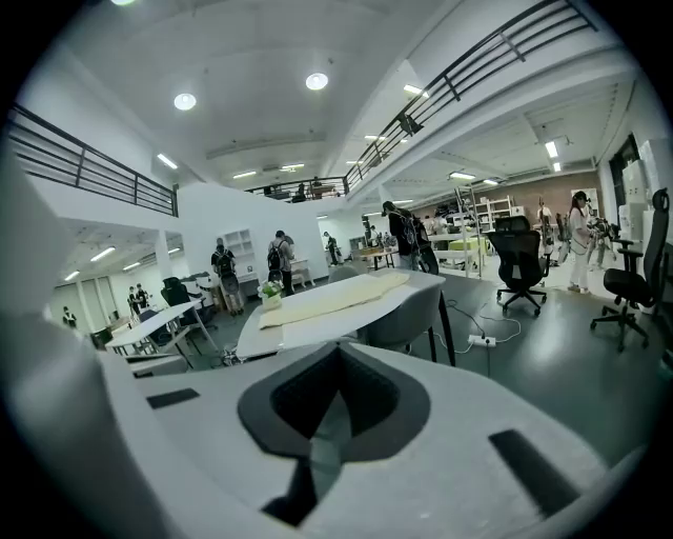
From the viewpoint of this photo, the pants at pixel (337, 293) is 1.0 metres away.
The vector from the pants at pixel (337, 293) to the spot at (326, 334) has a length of 0.5 metres.
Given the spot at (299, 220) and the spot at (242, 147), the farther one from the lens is the spot at (242, 147).
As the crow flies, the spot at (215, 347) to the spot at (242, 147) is 7.7 metres.
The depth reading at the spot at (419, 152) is 2.6 metres.
